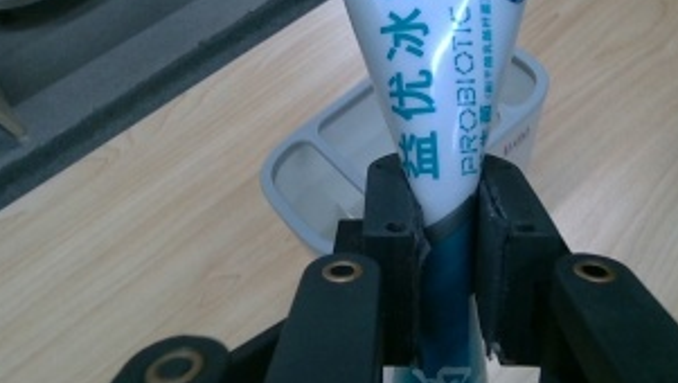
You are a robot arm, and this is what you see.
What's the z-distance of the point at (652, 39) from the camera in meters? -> 0.376
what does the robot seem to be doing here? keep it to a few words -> putting a tube into a holder, or taking it out
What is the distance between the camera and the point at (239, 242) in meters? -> 0.358
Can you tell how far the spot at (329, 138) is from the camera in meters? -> 0.255
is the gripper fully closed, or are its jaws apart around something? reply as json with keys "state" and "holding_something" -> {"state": "partly open, jaws apart around an object", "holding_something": true}
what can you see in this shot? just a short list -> black gripper, white and blue tube, pale holder with grey rim, wooden surface, dark grey object in the corner
